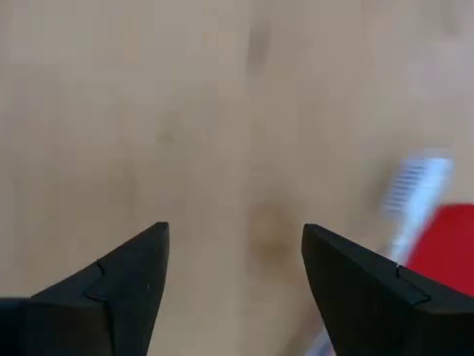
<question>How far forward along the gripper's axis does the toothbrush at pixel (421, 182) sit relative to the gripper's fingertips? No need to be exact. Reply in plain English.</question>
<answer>3 cm more.</answer>
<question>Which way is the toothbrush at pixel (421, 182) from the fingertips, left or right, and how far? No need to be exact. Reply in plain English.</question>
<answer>It comes to 8 cm right.</answer>
